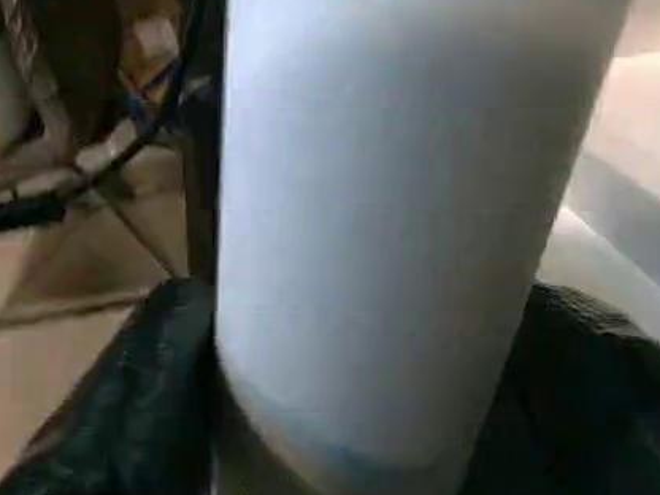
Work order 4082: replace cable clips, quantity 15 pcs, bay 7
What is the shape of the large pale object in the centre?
It looks roughly cylindrical, with a rounded lower end.

How far off is the spot at pixel (x=406, y=195) from the spot at pixel (x=240, y=372)? Measure in inches. Round it.
1 inch

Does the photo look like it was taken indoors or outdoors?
Indoors

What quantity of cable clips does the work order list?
15 pcs

What's the distance from my viewpoint to the spot at pixel (x=406, y=195)? Measure in inches. Round it.
2 inches

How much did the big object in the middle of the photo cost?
Can't tell from the photo

